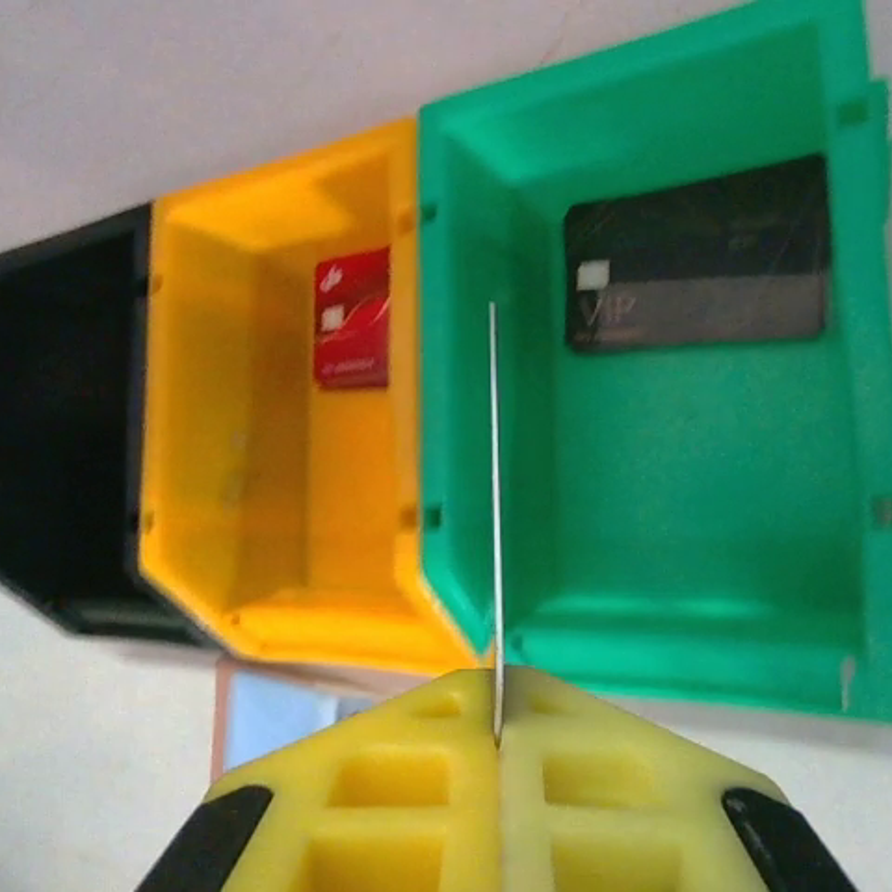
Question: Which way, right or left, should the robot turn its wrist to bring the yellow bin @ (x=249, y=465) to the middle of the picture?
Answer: left

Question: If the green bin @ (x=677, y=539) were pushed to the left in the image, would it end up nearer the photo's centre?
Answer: yes

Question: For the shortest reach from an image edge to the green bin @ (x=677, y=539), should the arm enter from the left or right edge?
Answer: right

